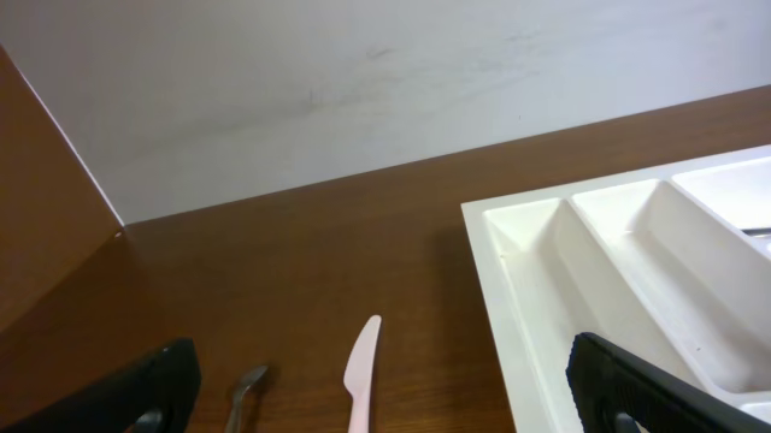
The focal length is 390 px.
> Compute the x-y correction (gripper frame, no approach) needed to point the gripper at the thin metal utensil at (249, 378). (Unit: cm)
The sideways and vertical offset from the gripper's axis to the thin metal utensil at (249, 378) is 10.8 centimeters left and 17.8 centimeters down.
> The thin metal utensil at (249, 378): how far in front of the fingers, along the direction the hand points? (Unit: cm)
Projected onto the approach axis, the distance from the fingertips to the thin metal utensil at (249, 378) comes to 15.0 centimeters.
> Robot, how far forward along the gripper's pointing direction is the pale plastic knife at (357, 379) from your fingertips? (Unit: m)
Projected onto the approach axis, the distance from the fingertips to the pale plastic knife at (357, 379) comes to 0.137 meters.
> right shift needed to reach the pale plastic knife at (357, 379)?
No.
